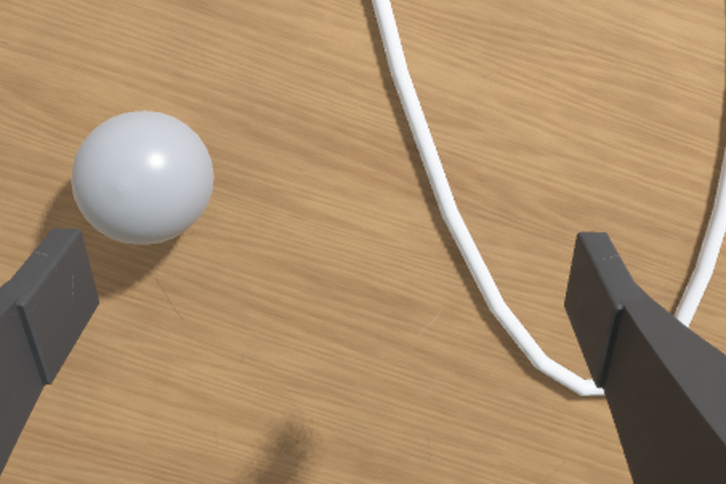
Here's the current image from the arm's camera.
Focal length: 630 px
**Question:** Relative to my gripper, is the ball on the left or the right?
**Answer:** left

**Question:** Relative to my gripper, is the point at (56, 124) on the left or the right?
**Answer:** left

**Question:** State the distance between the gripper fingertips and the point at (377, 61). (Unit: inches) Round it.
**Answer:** 4 in

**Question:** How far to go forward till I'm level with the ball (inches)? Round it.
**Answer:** 2 in

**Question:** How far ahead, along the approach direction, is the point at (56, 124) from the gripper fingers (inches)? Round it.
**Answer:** 4 in

